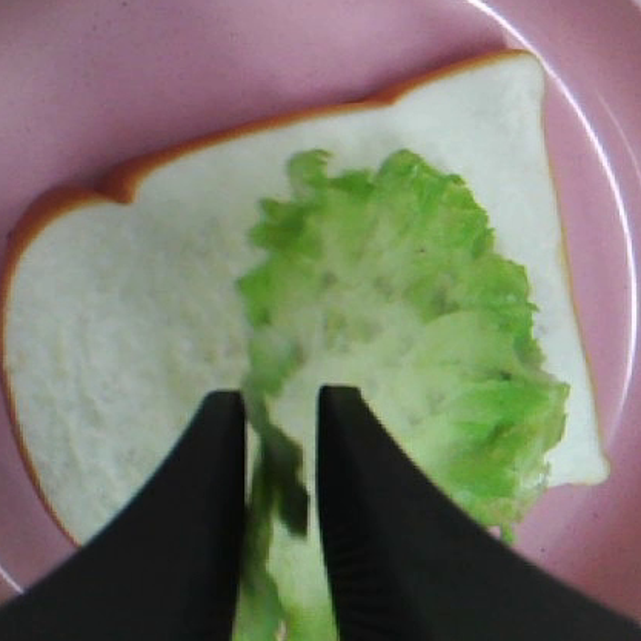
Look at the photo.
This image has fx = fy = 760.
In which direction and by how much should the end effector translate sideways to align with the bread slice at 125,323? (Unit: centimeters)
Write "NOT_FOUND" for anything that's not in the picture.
About 3 cm left.
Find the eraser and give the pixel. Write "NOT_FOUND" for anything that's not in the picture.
NOT_FOUND
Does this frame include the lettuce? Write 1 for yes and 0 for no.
1
